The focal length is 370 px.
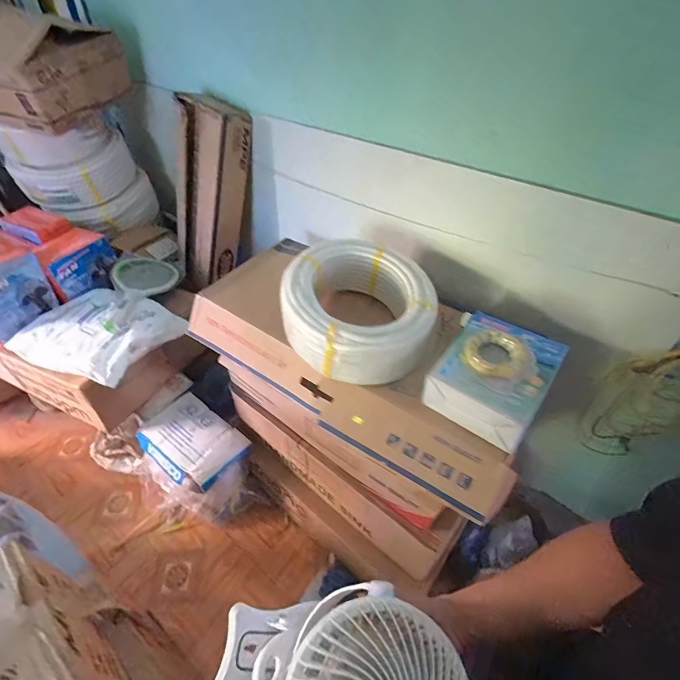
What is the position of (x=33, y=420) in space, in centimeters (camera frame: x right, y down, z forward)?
(-142.2, 37.2, 169.7)

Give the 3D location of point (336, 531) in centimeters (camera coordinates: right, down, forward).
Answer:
(-1.1, 64.0, 122.3)

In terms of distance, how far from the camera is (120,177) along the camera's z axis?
5.532 feet

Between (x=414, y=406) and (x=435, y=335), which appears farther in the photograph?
(x=435, y=335)

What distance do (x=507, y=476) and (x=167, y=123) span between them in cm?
192.8

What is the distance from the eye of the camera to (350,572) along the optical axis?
1.278 metres

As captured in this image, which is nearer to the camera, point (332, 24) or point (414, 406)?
point (414, 406)

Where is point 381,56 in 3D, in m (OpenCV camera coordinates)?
(0.110, -0.746, 0.962)

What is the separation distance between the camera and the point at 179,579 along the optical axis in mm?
1294

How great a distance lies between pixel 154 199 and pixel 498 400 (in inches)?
73.70

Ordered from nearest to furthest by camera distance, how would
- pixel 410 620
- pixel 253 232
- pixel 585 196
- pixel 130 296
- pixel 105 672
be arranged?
pixel 410 620 → pixel 105 672 → pixel 585 196 → pixel 130 296 → pixel 253 232

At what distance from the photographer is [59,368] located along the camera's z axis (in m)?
1.178

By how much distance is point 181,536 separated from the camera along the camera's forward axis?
4.727ft

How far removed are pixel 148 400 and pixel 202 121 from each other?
3.472ft

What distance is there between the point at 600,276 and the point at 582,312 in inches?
6.58

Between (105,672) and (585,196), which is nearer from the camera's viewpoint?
(105,672)

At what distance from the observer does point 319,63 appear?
117.0 cm

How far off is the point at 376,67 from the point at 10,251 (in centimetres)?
136.8

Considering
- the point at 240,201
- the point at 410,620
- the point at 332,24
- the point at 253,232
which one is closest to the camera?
the point at 410,620

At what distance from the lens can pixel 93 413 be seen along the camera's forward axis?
1.268m

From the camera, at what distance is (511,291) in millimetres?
1109

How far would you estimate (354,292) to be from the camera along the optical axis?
44.20 inches

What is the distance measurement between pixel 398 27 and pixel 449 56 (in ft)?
0.457
